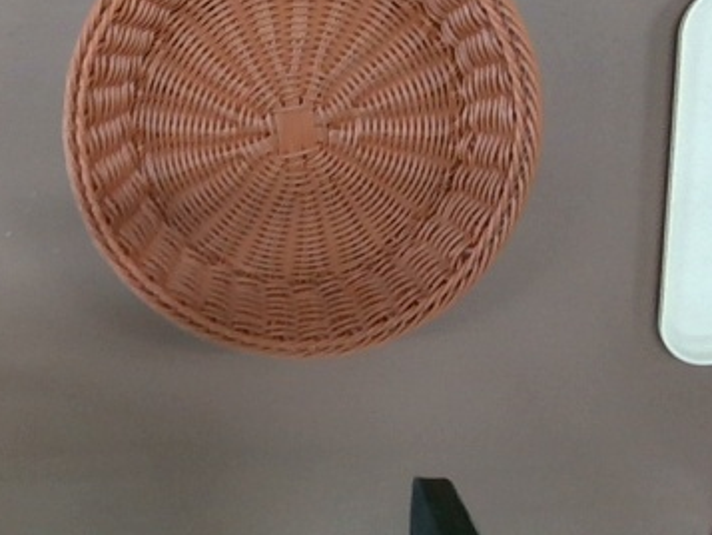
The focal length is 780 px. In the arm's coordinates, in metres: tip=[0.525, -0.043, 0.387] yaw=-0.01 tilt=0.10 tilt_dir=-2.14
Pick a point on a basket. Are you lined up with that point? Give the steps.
Basket: pixel (302, 116)
Where the gripper would land: (253, 182)
Gap right in the image: about 0.033 m
Gap up in the image: about 0.045 m
Image right, in the arm's axes = (cos(yaw), sin(yaw)) = (cos(-0.01), sin(-0.01)) = (1.000, -0.010)
Image up, in the arm's axes = (-sin(yaw), cos(yaw)) = (0.010, 1.000)
Move = gap right * image right + gap up * image up = 0.033 * (1.000, -0.010) + 0.045 * (0.010, 1.000) = (0.033, 0.045) m
Goal = tip + move = (0.525, -0.043) + (0.033, 0.045) = (0.558, 0.002) m
Distance to move = sqrt(0.033^2 + 0.045^2) = 0.056 m
Lined up (within 0.02 m)? 0.056 >= 0.02, so no
